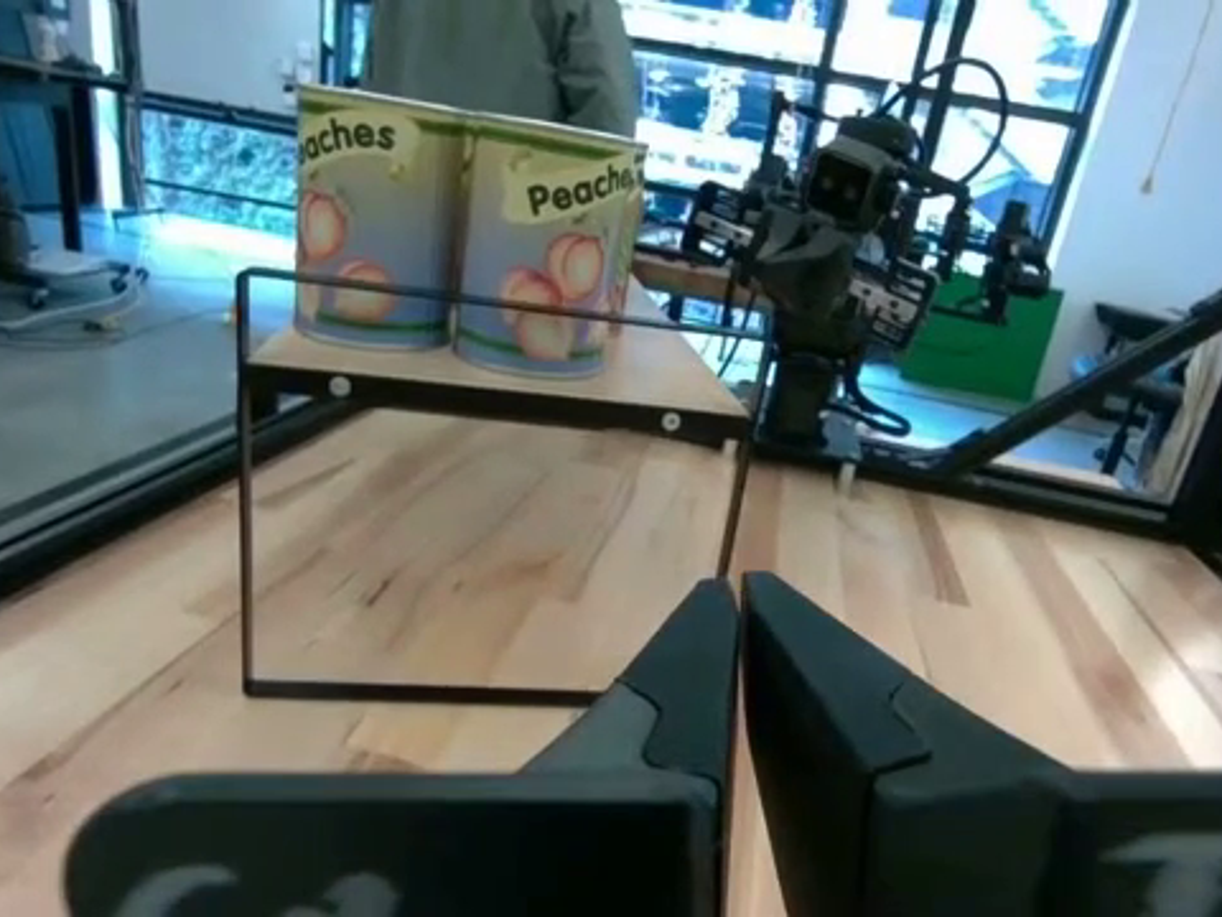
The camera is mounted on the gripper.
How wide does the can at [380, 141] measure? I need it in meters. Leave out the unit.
0.062
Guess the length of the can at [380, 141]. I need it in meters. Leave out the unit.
0.095
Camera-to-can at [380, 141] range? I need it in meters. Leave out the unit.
0.315
